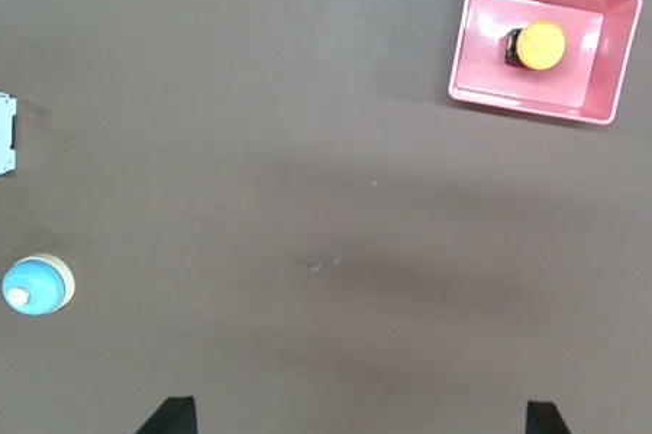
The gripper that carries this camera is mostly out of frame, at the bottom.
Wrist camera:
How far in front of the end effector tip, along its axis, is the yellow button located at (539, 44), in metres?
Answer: 0.303 metres
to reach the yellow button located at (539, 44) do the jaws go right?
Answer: yes
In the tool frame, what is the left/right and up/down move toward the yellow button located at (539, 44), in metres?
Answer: right by 0.122 metres and up by 0.160 metres
